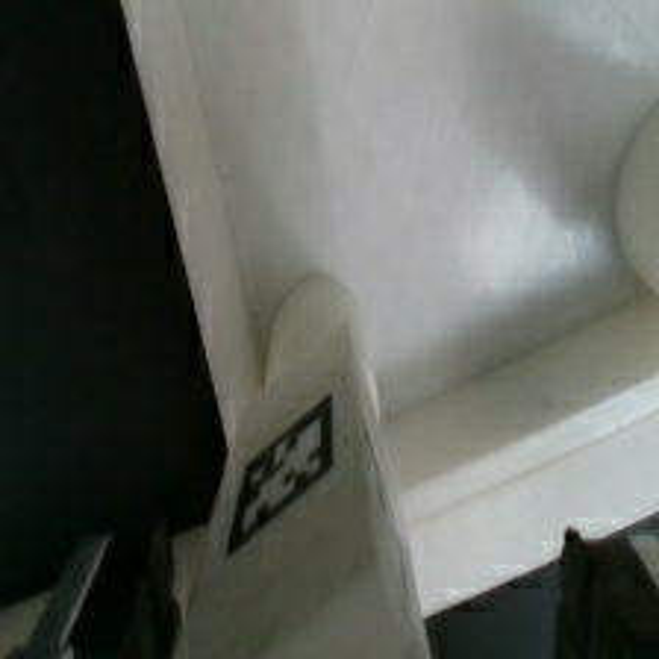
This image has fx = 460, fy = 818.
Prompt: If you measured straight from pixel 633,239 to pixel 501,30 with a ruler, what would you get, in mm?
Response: 56 mm

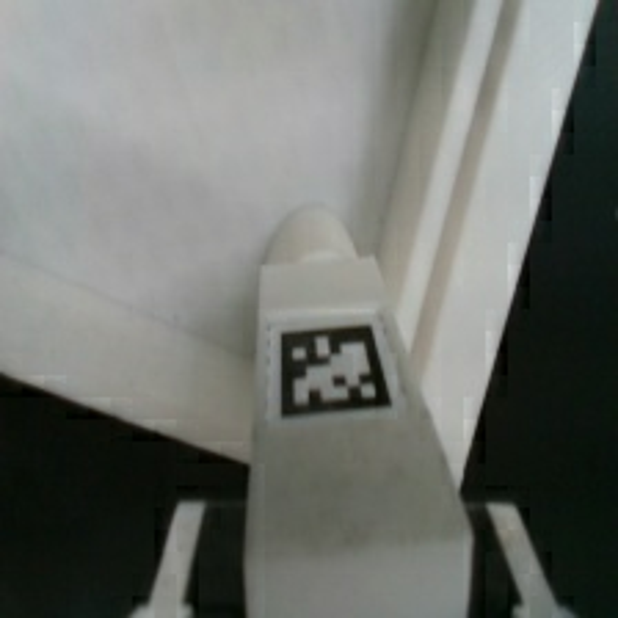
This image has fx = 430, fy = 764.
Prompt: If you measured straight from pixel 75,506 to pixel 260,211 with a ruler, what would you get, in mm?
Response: 87 mm

